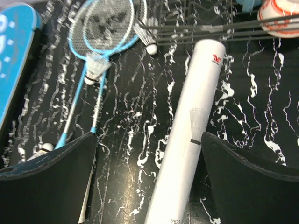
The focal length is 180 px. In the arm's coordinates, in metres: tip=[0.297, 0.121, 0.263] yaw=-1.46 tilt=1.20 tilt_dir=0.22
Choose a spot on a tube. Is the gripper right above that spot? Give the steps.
Tube: pixel (187, 140)
Where the gripper would land: (180, 156)
Offset right in the picture ≈ 0.014 m
Offset up in the picture ≈ 0.029 m
Picture right, in the arm's axes = (cos(yaw), sin(yaw)) = (cos(-1.46), sin(-1.46)) = (0.111, -0.994)
Picture up, in the arm's axes = (-sin(yaw), cos(yaw)) = (0.994, 0.111)
Move = offset right * picture right + offset up * picture up = 0.014 * (0.111, -0.994) + 0.029 * (0.994, 0.111) = (0.030, -0.011) m
Goal = tip + move = (0.297, 0.121) + (0.030, -0.011) = (0.327, 0.110) m
Distance to move = sqrt(0.030^2 + (-0.011)^2) = 0.032 m
Lined up (within 0.02 m)? 0.032 >= 0.02, so no
